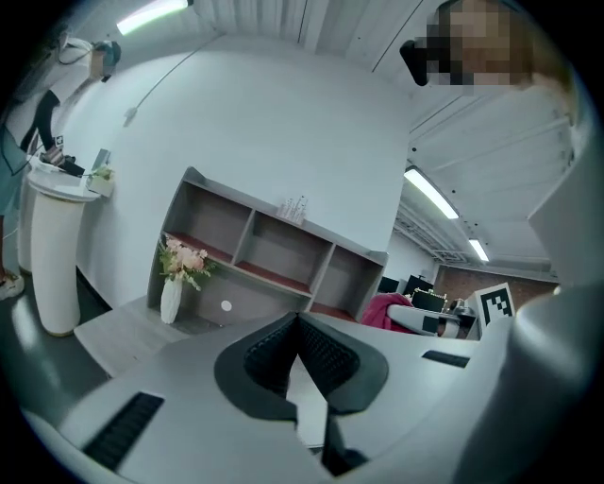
In this image, the point at [371, 273] is behind the point at [389, 301] by roughly 17.0 inches.
In this image, the point at [430, 260] is behind the point at [263, 356] by roughly 148.8 inches.
The point at [238, 160] lies at roughly 23.0 inches from the camera.
The 3D distance between the point at [430, 260] and the point at [300, 164] comes to 218.0 inches.
The Euclidean distance from the point at [238, 160] to the point at [371, 273] measures 32.3 inches.
